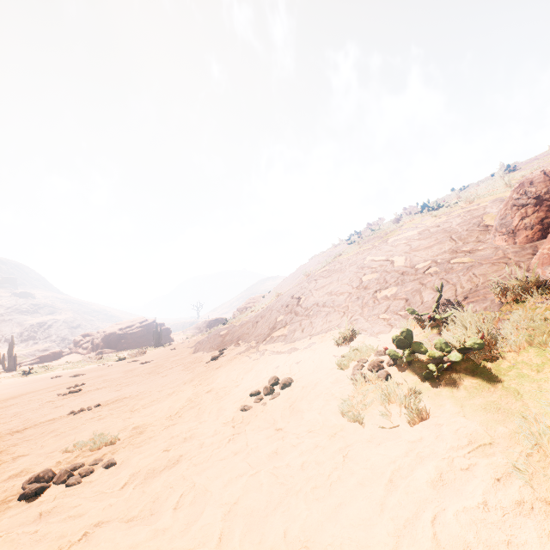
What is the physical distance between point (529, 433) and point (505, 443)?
180mm

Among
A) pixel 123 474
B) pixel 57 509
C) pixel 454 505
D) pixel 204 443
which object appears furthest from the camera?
pixel 204 443

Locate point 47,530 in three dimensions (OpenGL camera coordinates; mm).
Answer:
(-1711, -1925, -2070)

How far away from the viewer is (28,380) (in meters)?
15.5

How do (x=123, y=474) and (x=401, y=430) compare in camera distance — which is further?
(x=123, y=474)

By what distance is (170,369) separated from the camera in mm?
10344

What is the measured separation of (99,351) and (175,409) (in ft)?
135

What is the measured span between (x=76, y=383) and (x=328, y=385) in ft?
36.7

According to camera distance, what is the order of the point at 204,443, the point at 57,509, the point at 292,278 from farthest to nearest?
the point at 292,278
the point at 204,443
the point at 57,509

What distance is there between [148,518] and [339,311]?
5162 mm

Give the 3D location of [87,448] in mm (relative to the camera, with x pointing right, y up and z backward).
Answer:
(-2511, -2316, -3678)

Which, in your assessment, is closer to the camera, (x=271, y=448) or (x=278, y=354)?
(x=271, y=448)

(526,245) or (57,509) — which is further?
(526,245)

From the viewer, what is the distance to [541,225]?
4.68m

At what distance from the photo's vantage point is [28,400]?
847 cm

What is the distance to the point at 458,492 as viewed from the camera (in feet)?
5.48

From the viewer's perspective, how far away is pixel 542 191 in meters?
4.77

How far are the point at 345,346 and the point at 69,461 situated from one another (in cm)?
415

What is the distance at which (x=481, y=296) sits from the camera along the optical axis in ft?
13.8

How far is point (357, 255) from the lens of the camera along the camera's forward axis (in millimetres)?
9117

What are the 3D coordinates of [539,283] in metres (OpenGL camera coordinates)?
(3.57, -0.11, -3.72)

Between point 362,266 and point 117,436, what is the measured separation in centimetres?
670

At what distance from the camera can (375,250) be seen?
27.9 feet
